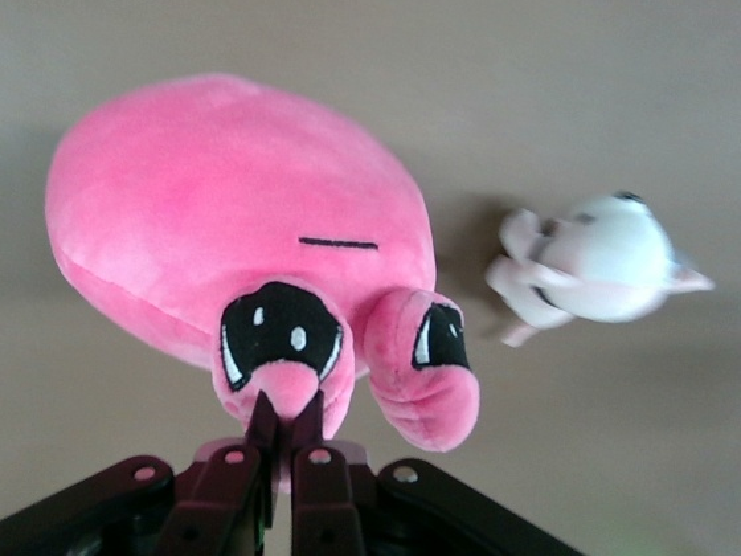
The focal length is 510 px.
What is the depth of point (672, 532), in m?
0.685
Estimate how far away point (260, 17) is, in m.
0.474
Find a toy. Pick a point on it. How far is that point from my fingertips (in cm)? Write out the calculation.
Where the fingertips would meet: pixel (289, 438), depth ≈ 16.4 cm
Toy: pixel (606, 265), depth ≈ 41.1 cm
Ahead = object depth − fingertip depth = 41.1 − 16.4 = 24.7 cm
Right of the fingertips ≈ 24.0 cm
Down from the fingertips ≈ -4.5 cm
Total distance = √(ahead² + right² + down²) = √(24.7² + 24.0² + (-4.5)²) = 34.7 cm
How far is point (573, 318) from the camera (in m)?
0.597
